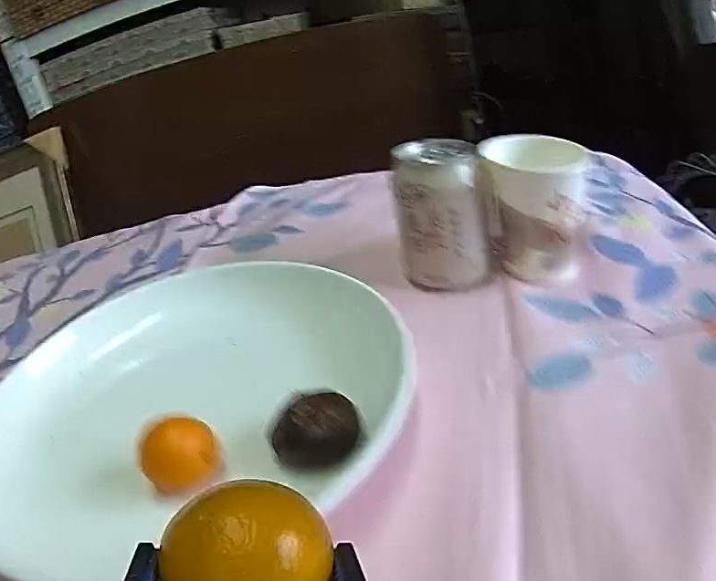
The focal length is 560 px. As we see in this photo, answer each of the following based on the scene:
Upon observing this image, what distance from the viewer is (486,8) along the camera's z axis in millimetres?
916

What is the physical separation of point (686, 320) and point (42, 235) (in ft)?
3.984

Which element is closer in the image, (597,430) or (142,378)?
(597,430)

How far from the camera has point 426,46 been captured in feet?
3.372

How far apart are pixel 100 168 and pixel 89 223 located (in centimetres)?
13.3

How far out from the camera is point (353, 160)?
3.681 feet

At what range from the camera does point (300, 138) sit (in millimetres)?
1104

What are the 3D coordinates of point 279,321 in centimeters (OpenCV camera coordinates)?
(-4.9, 2.0, 35.4)

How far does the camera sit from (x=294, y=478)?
0.243m

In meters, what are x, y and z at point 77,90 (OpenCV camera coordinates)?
(-0.593, -0.483, 1.101)

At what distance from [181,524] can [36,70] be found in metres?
1.300

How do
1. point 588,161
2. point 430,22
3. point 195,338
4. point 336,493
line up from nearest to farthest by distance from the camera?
point 336,493
point 588,161
point 195,338
point 430,22

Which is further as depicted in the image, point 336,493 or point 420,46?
point 420,46

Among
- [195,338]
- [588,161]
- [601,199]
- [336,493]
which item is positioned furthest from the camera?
[601,199]

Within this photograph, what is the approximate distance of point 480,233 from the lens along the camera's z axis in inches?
14.28

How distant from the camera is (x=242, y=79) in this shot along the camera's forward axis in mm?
1062

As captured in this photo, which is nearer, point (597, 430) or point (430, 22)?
point (597, 430)

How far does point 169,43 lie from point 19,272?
73.3 centimetres

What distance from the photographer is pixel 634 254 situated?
36.8cm

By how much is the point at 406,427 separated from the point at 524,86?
88.3cm

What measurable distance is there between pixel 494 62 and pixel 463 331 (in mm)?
792

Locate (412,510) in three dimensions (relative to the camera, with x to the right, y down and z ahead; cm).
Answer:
(2.5, 9.1, 22.5)

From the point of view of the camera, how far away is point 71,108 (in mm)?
1074
